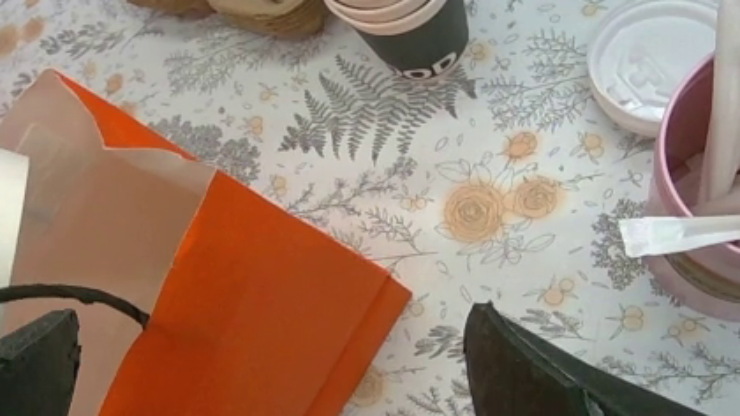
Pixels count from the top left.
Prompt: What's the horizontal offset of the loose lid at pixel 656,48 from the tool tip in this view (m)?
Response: Right 0.238 m

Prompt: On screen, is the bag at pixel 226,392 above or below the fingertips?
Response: Below

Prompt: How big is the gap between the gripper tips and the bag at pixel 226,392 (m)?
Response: 0.192 m

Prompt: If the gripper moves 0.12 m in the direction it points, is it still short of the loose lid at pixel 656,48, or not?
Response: Yep

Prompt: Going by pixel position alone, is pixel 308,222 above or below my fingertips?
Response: Above

